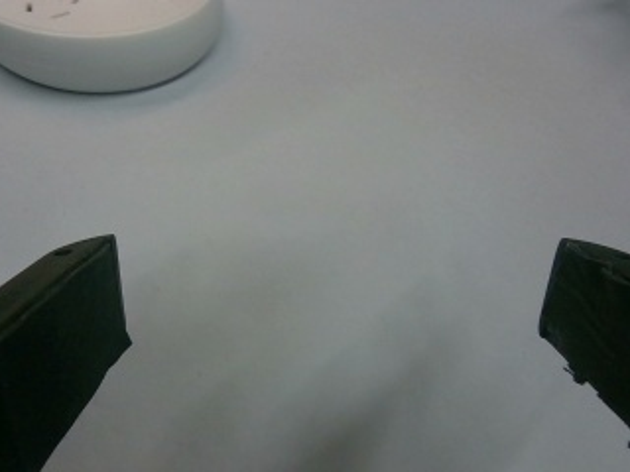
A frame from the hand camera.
| est. distance the surface at <451, 199> to the surface at <101, 421> | 157 mm |
| depth of the surface at <335, 242> | 166 mm |
| range the surface at <130, 207> to the surface at <534, 244> | 164 mm |
| the surface at <451, 199> distance from lens | 191 mm |
| the surface at <534, 244> depth estimate | 184 mm |
| viewer distance to the surface at <130, 207> | 159 mm |
| depth at the surface at <101, 421> | 117 mm |
| nearer item, the surface at <382, 120> vs the surface at <422, 223> | the surface at <422, 223> |
